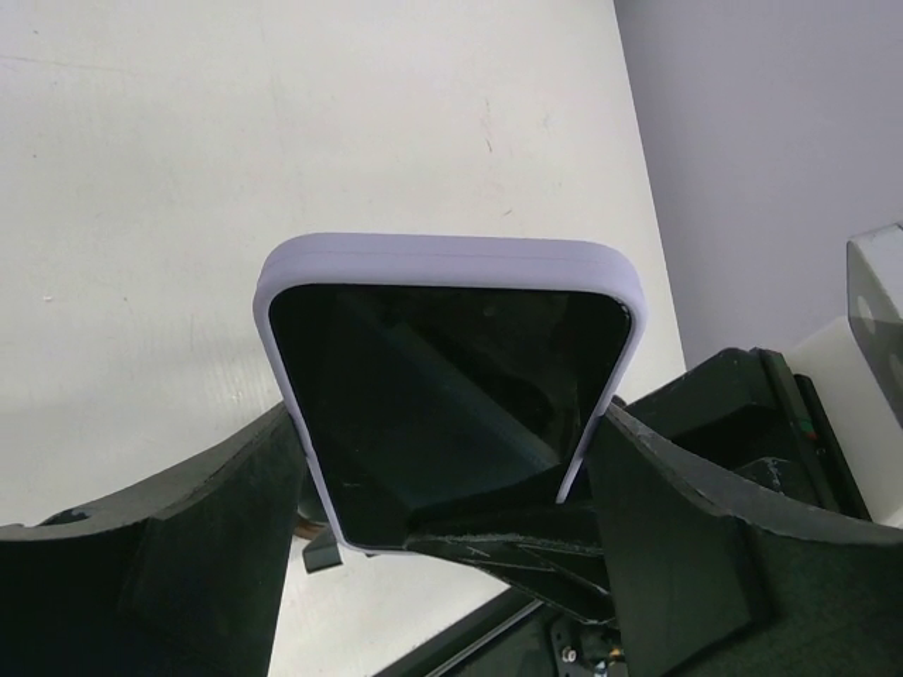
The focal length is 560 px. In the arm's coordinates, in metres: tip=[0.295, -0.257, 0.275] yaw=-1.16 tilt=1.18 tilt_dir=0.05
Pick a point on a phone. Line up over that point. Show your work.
Phone: at (450, 367)
Going straight down, the gripper lands at: (448, 411)
Gap right in the image ≈ -0.021 m
Gap up in the image ≈ 0.008 m
Image right, in the arm's axes = (cos(yaw), sin(yaw)) = (cos(-1.16), sin(-1.16)) = (0.399, -0.917)
Image up, in the arm's axes = (-sin(yaw), cos(yaw)) = (0.917, 0.399)
Move = gap right × image right + gap up × image up = -0.021 × (0.399, -0.917) + 0.008 × (0.917, 0.399) = (-0.001, 0.022) m
Target = tip + move = (0.295, -0.257) + (-0.001, 0.022) = (0.294, -0.235) m
Distance to move = √((-0.001)² + 0.022²) = 0.022 m
Already lined up (within 0.02 m)? 0.022 ≥ 0.02, so no
